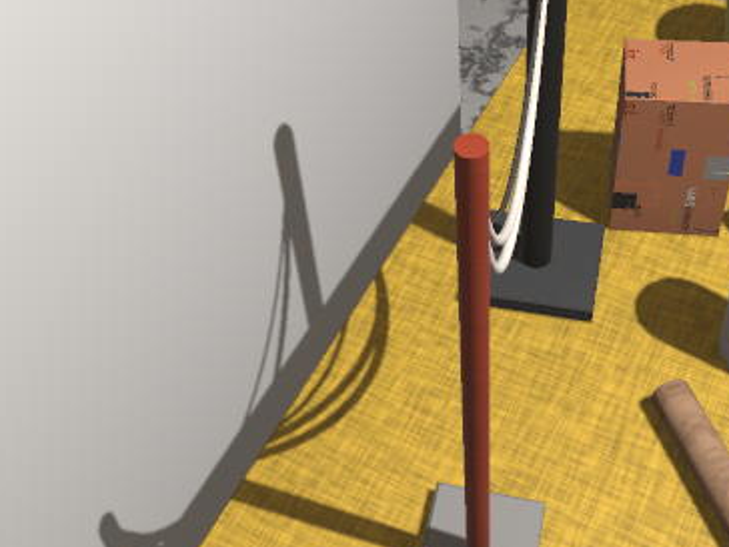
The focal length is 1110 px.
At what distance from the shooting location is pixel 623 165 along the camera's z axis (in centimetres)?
74.6

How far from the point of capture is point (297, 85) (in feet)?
2.839

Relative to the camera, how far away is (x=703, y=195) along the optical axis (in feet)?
2.483

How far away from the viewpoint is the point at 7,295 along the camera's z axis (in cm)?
63.7

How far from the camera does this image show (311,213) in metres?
0.969

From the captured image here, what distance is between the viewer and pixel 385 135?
106.2 cm

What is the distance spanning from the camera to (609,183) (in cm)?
82.5

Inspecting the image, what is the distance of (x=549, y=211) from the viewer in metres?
0.722

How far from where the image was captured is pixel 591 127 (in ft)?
2.845
